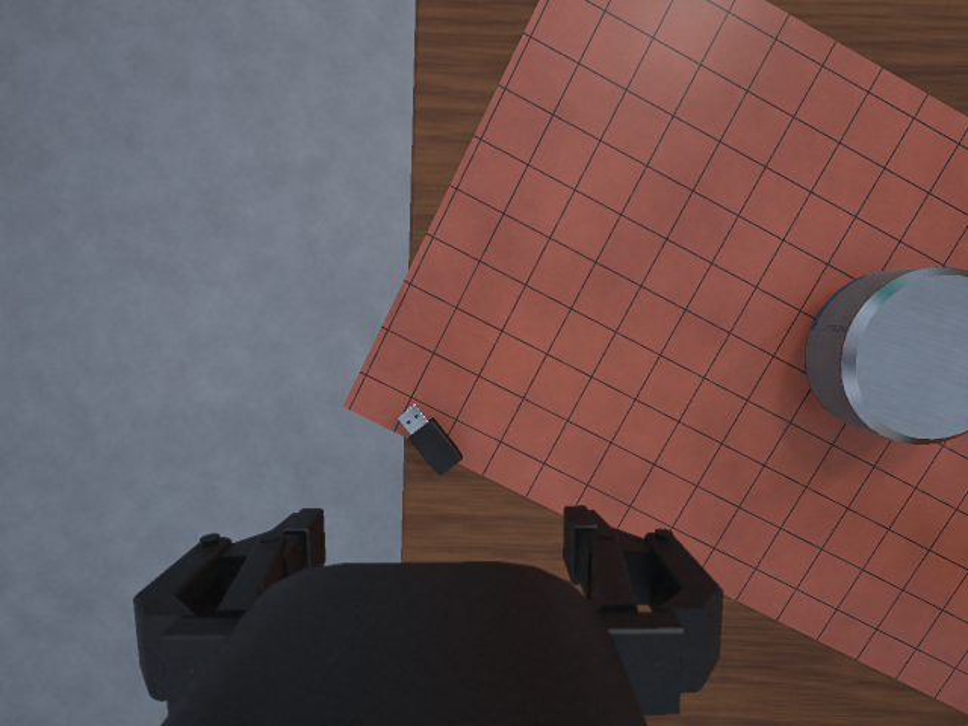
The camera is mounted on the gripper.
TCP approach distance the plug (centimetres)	11
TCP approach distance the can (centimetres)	8
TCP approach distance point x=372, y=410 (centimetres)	12
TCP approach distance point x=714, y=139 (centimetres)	12
